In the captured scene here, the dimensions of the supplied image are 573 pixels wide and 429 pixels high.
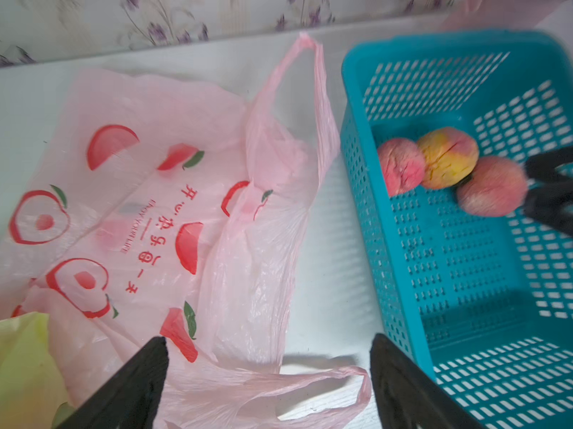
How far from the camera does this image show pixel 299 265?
29.2 centimetres

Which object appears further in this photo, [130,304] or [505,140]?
[505,140]

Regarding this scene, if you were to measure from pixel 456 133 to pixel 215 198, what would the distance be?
29.1 centimetres

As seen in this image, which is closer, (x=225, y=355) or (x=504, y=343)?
(x=225, y=355)

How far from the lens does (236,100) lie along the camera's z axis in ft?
1.035

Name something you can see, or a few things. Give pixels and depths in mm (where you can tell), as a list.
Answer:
- flat pink plastic bag (153, 222): 268 mm
- teal basket (365, 222)

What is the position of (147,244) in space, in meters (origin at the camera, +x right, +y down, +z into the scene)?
(-0.158, 0.032, 0.263)

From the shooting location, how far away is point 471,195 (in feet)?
1.019

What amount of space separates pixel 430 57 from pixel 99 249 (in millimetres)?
406

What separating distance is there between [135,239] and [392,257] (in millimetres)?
264

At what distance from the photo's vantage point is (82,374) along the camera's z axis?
0.230 m

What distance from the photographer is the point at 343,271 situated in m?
0.301

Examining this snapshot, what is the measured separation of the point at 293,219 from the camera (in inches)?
11.70

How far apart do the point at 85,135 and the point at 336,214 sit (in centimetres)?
31.9

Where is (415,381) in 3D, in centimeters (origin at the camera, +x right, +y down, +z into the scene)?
(3.7, 4.5, 7.3)

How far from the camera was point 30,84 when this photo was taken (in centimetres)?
27.1

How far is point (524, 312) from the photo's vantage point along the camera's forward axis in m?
0.331
